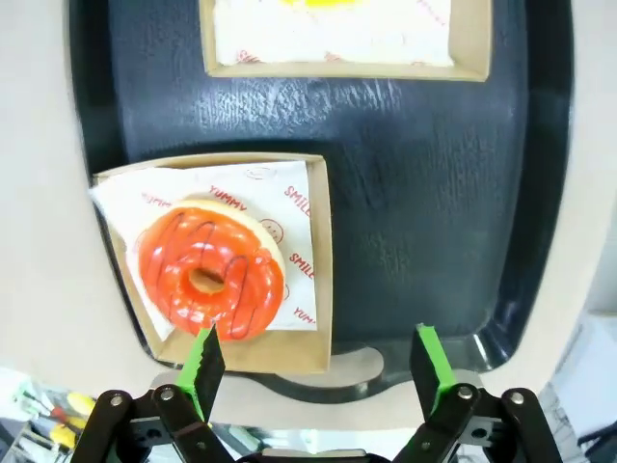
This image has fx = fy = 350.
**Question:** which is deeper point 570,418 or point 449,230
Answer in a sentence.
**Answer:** Point 570,418 sits farther back.

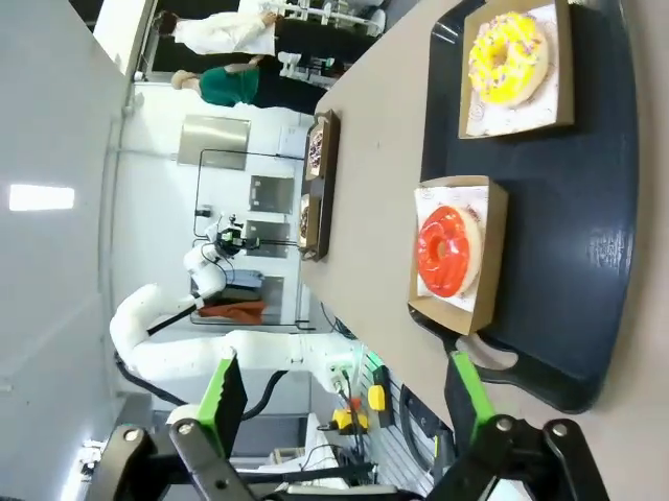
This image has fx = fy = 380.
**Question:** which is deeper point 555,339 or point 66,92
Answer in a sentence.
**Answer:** Point 66,92 sits farther back.

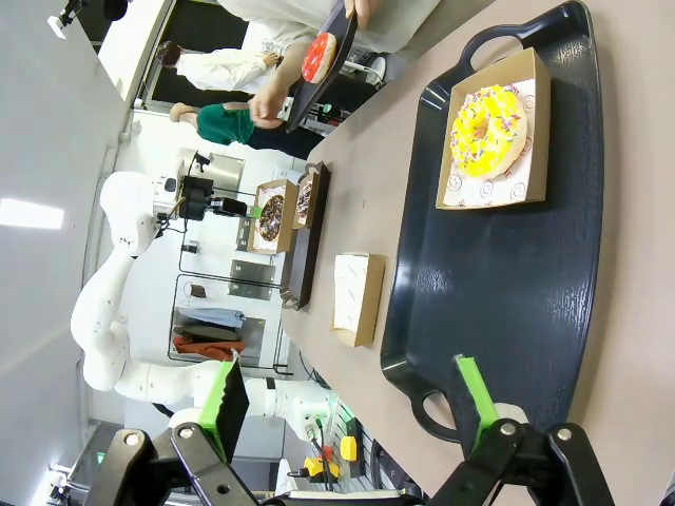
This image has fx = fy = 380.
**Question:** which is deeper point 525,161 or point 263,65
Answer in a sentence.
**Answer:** Point 263,65 sits farther back.

